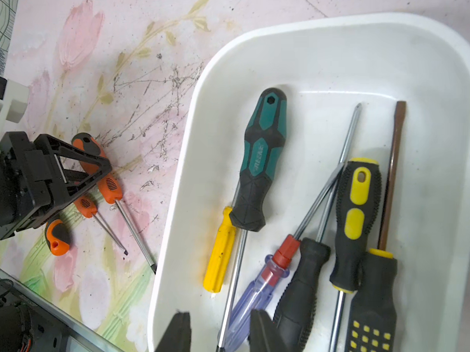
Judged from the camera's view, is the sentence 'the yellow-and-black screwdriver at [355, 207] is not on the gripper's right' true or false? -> False.
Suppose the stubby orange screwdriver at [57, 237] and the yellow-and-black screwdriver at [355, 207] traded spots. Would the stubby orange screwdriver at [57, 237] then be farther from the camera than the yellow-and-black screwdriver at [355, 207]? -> No.
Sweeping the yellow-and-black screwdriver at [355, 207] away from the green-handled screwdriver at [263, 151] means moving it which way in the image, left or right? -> Right.
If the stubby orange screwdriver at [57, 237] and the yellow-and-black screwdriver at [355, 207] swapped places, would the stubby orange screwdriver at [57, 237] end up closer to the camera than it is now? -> Yes.
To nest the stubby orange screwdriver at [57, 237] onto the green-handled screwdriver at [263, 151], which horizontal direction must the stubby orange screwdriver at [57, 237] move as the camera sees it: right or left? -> Right.
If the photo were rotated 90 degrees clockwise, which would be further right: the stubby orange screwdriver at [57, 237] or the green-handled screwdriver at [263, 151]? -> The green-handled screwdriver.
